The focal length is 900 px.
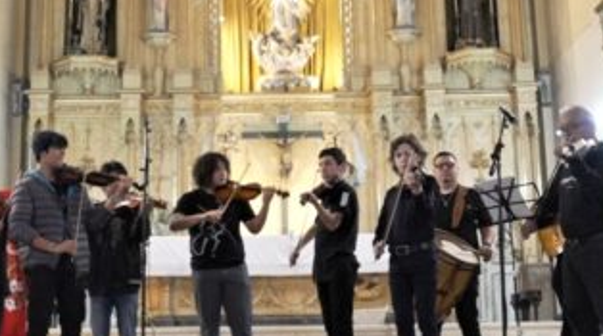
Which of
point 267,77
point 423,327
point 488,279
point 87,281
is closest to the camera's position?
point 423,327

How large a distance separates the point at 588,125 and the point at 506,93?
327 inches

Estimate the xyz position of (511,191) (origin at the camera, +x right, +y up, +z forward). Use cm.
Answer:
(107, -12, 450)

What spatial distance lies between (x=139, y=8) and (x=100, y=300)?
8546 mm

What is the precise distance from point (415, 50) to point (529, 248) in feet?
10.7

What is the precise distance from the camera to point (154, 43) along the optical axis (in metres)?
12.8

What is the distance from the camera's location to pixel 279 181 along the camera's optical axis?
40.7 feet

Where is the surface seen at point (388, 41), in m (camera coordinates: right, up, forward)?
(1.24, 1.77, 12.71)

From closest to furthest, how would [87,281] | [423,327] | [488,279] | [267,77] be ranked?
[423,327]
[87,281]
[488,279]
[267,77]

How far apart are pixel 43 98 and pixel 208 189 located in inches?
314

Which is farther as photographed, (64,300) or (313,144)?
(313,144)

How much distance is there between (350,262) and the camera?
4.95 m

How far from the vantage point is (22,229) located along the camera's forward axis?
481 centimetres

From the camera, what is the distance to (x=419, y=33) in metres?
12.6

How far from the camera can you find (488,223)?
483 centimetres

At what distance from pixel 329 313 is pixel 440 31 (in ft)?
27.4

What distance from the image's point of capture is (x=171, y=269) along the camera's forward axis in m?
9.30

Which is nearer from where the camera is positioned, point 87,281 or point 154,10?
point 87,281

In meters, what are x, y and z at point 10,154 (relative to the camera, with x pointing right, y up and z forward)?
(-3.73, 0.15, 12.56)

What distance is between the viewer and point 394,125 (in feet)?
40.2

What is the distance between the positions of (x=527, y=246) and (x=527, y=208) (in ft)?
22.9

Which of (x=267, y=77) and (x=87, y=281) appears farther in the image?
(x=267, y=77)

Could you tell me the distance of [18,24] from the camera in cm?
1310
